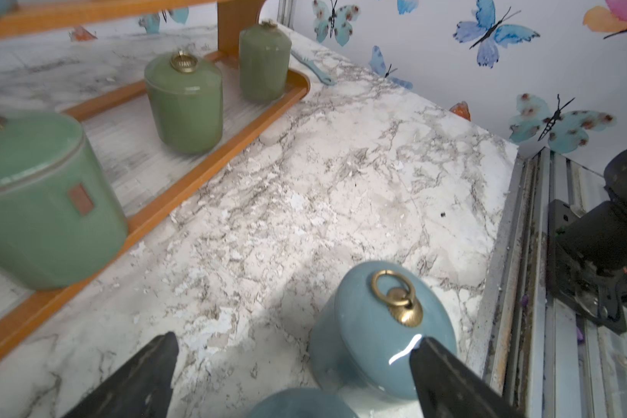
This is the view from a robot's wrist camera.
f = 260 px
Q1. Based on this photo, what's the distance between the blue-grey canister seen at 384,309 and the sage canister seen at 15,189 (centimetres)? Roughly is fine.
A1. 20 centimetres

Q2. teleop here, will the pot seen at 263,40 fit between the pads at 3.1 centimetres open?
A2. no

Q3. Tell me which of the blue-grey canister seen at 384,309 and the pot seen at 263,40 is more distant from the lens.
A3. the pot

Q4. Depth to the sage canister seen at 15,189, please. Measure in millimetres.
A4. 129 millimetres

